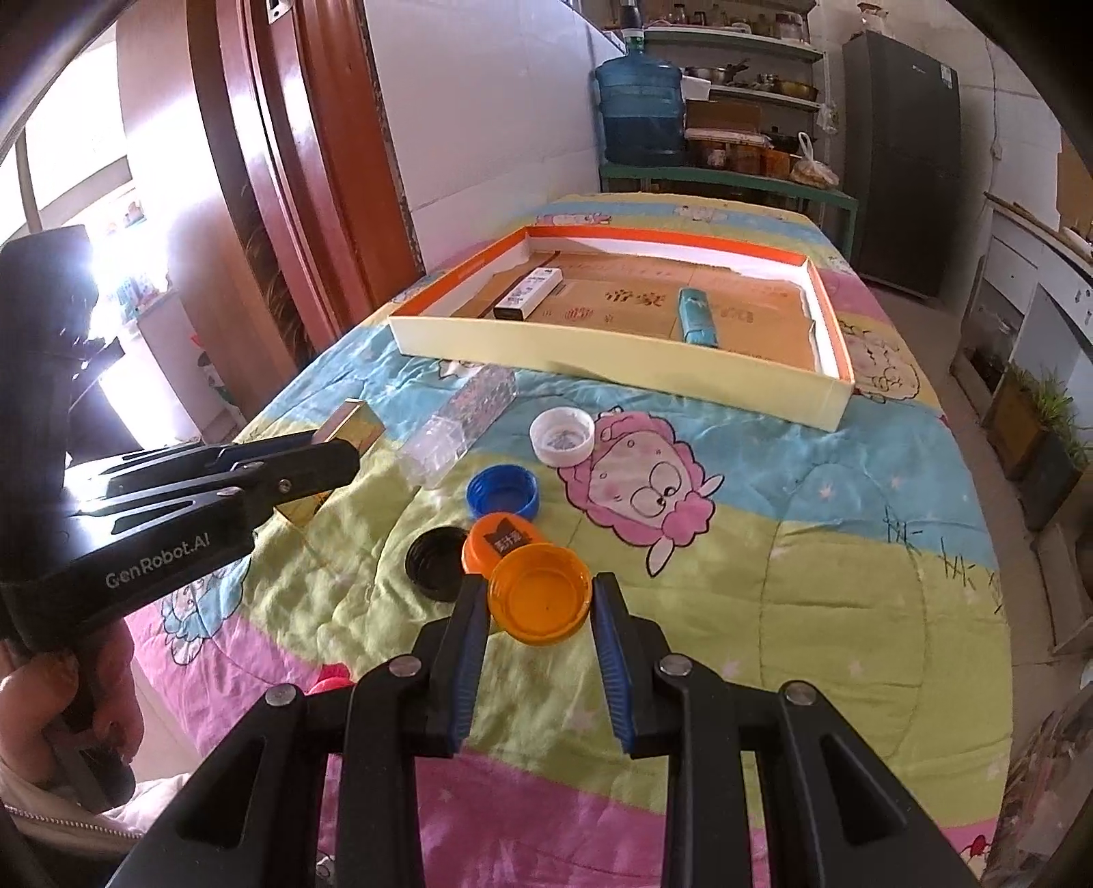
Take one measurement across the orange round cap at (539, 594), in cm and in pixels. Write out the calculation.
Physical span ≈ 2.9 cm
Opposite edges: (539, 543), (539, 645)
Span in the image = 645 - 543 = 102 px
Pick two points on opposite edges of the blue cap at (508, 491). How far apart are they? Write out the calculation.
Physical span ≈ 3.1 cm
Opposite edges: (466, 491), (538, 492)
Span in the image = √((538 - 466)² + (492 - 491)²) = 72 px
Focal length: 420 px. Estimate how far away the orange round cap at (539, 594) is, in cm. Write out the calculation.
Depth = focal length · physical span / span in the image = 420 · 2.9 / 102 = 11.9 cm
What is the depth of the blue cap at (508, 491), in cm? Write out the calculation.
Depth = focal length · physical span / span in the image = 420 · 3.1 / 72 = 18.1 cm
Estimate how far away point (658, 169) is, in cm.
96.3
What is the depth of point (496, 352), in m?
0.255
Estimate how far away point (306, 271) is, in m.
0.363
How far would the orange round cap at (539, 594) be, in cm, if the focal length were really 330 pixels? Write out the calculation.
Depth = focal length · physical span / span in the image = 330 · 2.9 / 102 = 9.4 cm
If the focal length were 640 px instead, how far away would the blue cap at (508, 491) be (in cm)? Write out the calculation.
Depth = focal length · physical span / span in the image = 640 · 3.1 / 72 = 27.6 cm
